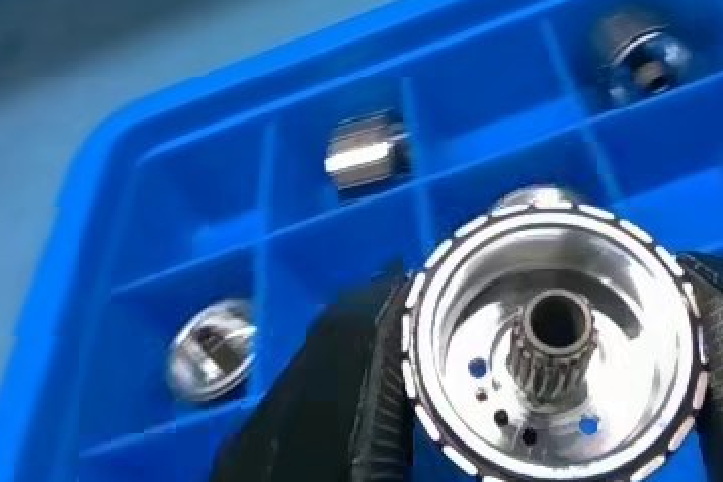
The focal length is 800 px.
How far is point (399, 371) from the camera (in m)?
0.089
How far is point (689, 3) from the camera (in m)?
0.253
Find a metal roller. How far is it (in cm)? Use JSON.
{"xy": [549, 343], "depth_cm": 9.2}
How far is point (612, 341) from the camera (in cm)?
9.3
